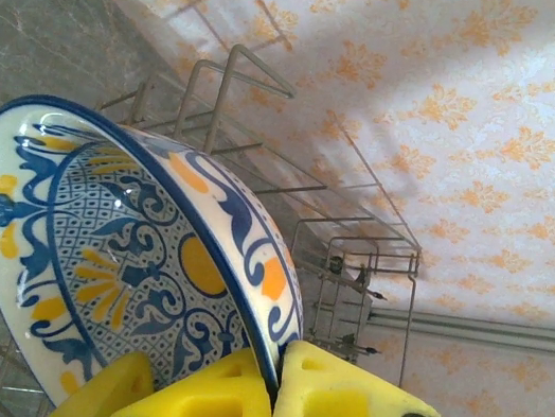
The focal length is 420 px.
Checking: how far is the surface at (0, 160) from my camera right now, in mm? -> 129
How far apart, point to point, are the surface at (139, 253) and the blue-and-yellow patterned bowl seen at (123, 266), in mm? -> 9
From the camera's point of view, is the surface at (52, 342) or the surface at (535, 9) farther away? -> surface at (535, 9)
